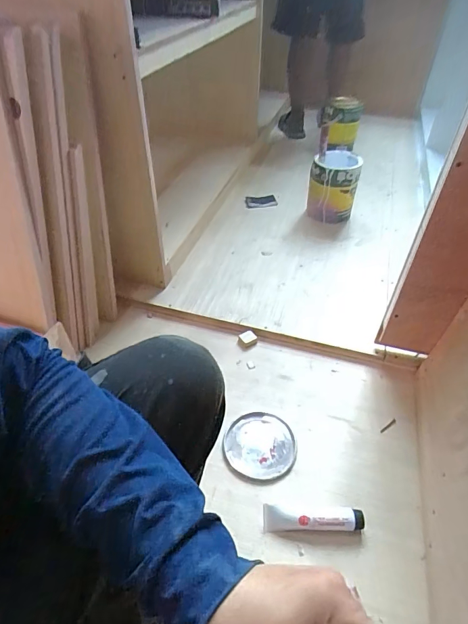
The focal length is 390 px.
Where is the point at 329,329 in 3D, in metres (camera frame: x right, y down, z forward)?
(0.238, 0.045, 0.976)

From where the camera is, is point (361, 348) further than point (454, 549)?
Yes

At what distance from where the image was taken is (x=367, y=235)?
4.093 feet

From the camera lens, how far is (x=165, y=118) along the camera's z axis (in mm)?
1089

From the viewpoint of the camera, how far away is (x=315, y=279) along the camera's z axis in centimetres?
109.9

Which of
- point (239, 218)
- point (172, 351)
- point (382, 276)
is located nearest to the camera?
point (172, 351)

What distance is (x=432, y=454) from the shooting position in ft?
2.415

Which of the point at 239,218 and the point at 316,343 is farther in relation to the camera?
the point at 239,218

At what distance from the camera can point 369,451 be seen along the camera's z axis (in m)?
0.782

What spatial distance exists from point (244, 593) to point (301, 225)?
1174mm

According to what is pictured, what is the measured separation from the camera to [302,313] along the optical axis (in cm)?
99.6

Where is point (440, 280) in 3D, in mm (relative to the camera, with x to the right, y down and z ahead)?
(396, -60, 746)

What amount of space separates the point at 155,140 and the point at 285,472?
98.4cm

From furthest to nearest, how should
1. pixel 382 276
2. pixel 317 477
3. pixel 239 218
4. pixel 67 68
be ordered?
pixel 239 218, pixel 382 276, pixel 317 477, pixel 67 68

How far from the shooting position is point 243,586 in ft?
0.729

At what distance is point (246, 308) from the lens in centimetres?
101.0

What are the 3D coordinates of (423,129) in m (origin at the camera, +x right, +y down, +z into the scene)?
(0.792, -0.763, 1.631)

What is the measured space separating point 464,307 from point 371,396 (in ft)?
0.873

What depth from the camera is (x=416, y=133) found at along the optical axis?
5.326 ft

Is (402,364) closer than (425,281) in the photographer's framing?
No

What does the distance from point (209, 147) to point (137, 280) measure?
451mm

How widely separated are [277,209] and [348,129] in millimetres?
506

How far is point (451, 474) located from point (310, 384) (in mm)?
323
